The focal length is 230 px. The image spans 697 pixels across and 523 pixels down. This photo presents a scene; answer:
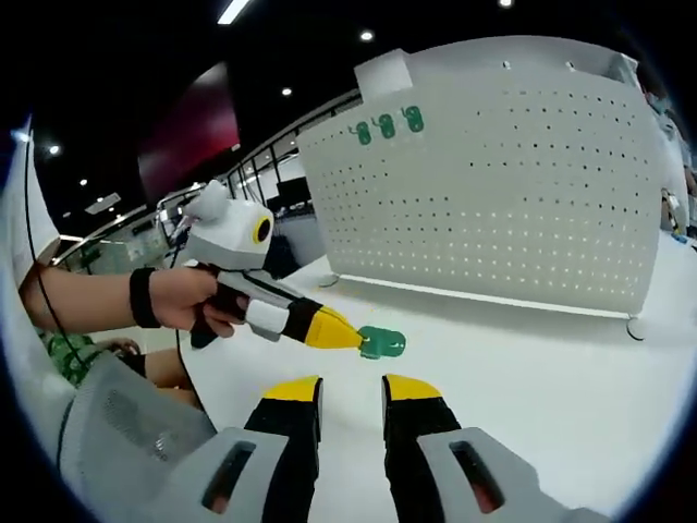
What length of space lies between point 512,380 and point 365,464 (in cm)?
18.9

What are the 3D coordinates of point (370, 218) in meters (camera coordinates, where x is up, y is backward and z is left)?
(0.101, -0.447, -0.036)

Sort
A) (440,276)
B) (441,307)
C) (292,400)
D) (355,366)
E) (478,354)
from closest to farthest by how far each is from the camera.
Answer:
1. (292,400)
2. (478,354)
3. (355,366)
4. (441,307)
5. (440,276)

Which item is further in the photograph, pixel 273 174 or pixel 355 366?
pixel 273 174

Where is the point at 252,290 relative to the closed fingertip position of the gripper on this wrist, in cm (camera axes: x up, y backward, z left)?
(3.9, -4.1, 9.0)

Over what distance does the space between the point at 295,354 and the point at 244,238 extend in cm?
24.0

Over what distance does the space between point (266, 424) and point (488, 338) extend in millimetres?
315

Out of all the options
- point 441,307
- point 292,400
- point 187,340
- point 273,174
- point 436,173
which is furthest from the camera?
point 273,174

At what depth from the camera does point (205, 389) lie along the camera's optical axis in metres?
0.289

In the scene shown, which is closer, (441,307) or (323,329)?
(323,329)

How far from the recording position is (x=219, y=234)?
169 millimetres

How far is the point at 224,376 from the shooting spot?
318 mm

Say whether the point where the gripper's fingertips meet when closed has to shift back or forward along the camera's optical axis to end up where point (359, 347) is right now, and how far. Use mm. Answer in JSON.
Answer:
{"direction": "forward", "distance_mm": 65}

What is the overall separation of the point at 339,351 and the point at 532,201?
365 millimetres

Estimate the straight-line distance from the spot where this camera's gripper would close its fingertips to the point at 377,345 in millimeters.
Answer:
65

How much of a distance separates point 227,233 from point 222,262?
0.024 meters

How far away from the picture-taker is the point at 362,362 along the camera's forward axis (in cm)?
30.5

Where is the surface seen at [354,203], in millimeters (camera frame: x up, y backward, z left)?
(135, -456, -4)

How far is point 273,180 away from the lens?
498.9cm

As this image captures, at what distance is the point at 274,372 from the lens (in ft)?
1.039

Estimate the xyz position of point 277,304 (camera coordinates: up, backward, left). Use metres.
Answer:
(-0.027, -0.168, 0.057)

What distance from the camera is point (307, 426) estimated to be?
0.065 m

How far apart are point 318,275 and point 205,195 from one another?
0.491m

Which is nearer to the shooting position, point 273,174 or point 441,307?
point 441,307

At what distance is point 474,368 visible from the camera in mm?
240

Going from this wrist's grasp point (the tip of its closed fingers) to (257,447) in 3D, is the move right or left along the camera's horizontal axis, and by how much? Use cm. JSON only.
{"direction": "left", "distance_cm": 4.0}

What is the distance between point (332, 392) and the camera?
0.265 m
